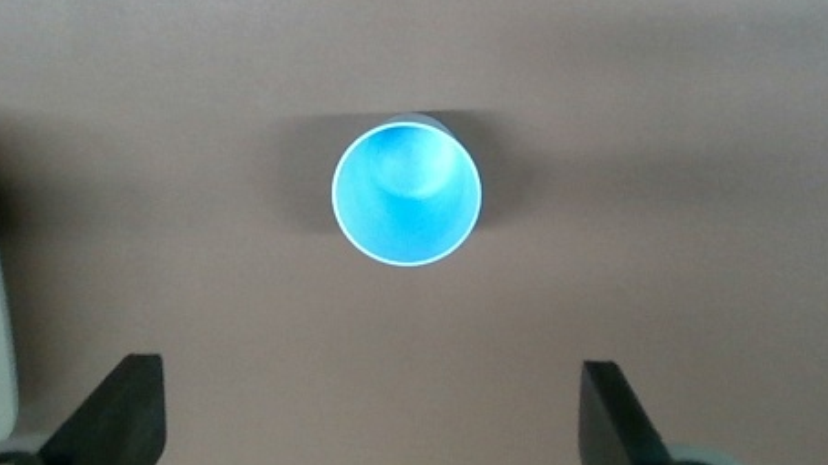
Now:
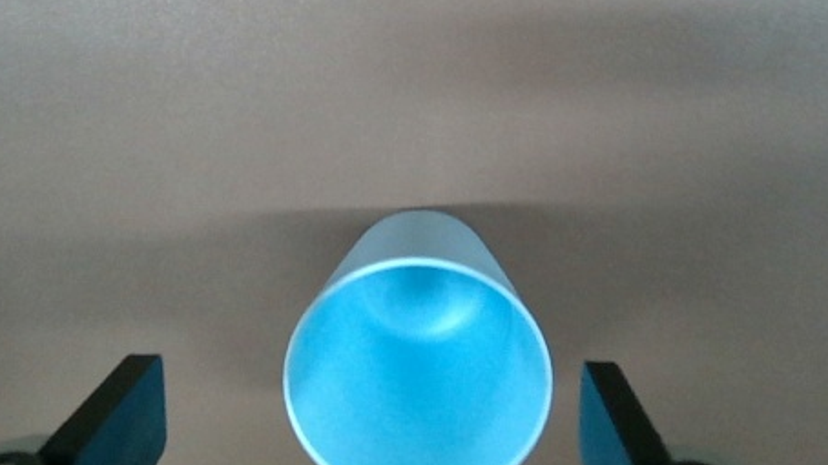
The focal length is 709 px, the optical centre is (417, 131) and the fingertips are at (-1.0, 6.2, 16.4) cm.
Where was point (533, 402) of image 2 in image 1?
[470, 211]
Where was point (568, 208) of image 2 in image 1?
[505, 115]
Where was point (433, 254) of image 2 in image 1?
[416, 121]
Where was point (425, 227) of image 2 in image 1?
[413, 119]
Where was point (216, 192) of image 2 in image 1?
[283, 102]
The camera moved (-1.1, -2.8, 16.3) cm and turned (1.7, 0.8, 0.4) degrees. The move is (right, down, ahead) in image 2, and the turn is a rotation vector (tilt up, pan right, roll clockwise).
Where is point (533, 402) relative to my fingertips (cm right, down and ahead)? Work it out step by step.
Match in image 1: (470, 211)
Lens distortion: small
Without the rotation = (470, 211) rotated by (-1.7, -0.8, -0.4) degrees = (461, 232)
Shift in y = 232 - 402 = -170 px
Pixels from centre = 232 - 131 = 101 px
Depth = (focal length × move down - pixels from centre × move ahead) / shift = (709 × (-2.8) - 101 × 16.3) / (-170) = (-1985.2 - 1646.3) / (-170) = -3631.5 / (-170) = 21.4 cm
Right of the camera = (x - centre x) × depth / focal length = (533 - 417) × 21.4 / 709 = 3.5 cm
Down from the camera = (y - centre y) × depth / focal length = (402 - 131) × 21.4 / 709 = 8.2 cm
Offset = (right, down, depth) - fingertips = (3.5, 8.2, 21.4) - (-1.0, 6.2, 16.4) = (4.5, 2.0, 5.0) cm
Between the fingers? no
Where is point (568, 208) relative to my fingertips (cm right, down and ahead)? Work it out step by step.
Match in image 1: (505, 115)
Lens distortion: small
Without the rotation = (505, 115) rotated by (-1.7, -0.8, -0.4) degrees = (495, 135)
Shift in x = 495 - 568 = -73 px
Pixels from centre = 495 - 417 = 78 px
Depth = (focal length × move right - pixels from centre × move ahead) / shift = (709 × (-1.1) - 78 × 16.3) / (-73) = (-779.9 - 1271.4) / (-73) = -2051.3 / (-73) = 28.1 cm
Right of the camera = (x - centre x) × depth / focal length = (568 - 417) × 28.1 / 709 = 6.0 cm
Down from the camera = (y - centre y) × depth / focal length = (208 - 131) × 28.1 / 709 = 3.1 cm
Offset = (right, down, depth) - fingertips = (6.0, 3.1, 28.1) - (-1.0, 6.2, 16.4) = (7.0, -3.1, 11.7) cm
Between the fingers? no
